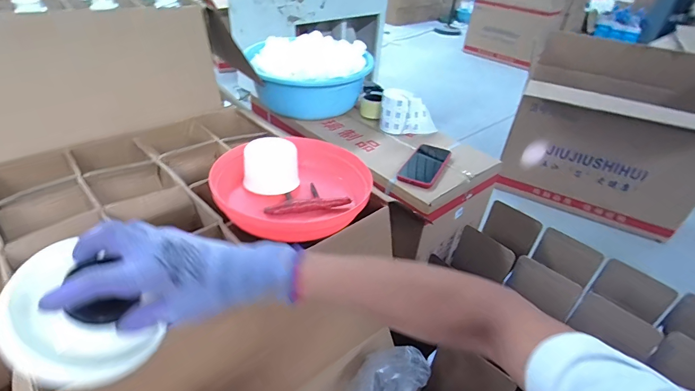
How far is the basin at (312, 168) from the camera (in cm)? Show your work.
Endpoints: (208, 185), (373, 185)
Actual size ≈ 25.3 cm
Size in pixels = 373 − 208 = 165 px
Focal length ≈ 370 px
Depth = focal length × actual size / size in pixels = 370 × 25.3 / 165 = 56.7 cm
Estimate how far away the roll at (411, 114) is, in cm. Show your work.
Endpoints: (379, 127), (436, 127)
Actual size ≈ 15.0 cm
Size in pixels = 436 − 379 = 57 px
Depth = focal length × actual size / size in pixels = 370 × 15.0 / 57 = 97.4 cm
